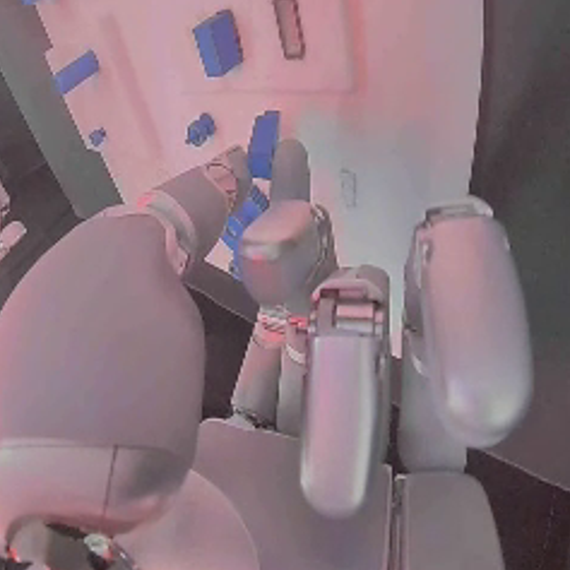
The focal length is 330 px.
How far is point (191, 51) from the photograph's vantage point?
163 millimetres

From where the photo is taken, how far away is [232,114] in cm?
18.7

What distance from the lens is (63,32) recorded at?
0.226 metres

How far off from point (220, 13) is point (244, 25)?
13 mm

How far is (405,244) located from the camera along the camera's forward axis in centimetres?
17.4

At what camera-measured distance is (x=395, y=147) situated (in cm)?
14.2

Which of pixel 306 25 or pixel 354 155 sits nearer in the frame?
pixel 306 25

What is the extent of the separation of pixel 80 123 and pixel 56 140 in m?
0.233

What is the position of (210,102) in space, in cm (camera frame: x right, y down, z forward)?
(-4.6, -9.3, 19.0)

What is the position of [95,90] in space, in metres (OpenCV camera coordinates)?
(-0.166, -0.139, 0.234)

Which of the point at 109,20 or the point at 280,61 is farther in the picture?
the point at 109,20

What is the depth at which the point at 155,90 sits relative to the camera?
210 millimetres

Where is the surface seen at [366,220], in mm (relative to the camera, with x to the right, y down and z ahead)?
(46, -28, 180)

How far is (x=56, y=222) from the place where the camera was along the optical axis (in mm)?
1077

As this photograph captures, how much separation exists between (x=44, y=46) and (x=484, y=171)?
0.441 m

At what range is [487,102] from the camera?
0.361ft

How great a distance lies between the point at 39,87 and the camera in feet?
1.159

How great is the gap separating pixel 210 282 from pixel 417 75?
317mm

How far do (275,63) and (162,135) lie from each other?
0.475 ft

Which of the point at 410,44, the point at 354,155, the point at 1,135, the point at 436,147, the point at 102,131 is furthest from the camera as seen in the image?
the point at 1,135

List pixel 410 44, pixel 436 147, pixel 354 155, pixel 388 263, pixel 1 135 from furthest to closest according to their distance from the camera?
pixel 1 135, pixel 388 263, pixel 354 155, pixel 436 147, pixel 410 44

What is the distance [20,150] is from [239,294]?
3.429 ft

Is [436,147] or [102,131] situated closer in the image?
[436,147]
